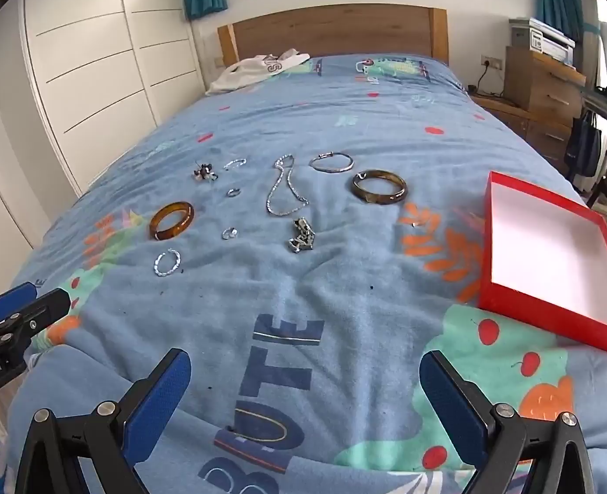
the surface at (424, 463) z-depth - 13.2 cm.
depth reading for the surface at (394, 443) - 14.8 cm.
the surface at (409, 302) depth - 21.9 cm.
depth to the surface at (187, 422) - 17.4 cm.
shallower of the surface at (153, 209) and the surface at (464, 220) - The surface at (464, 220).
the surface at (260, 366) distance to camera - 20.3 cm.
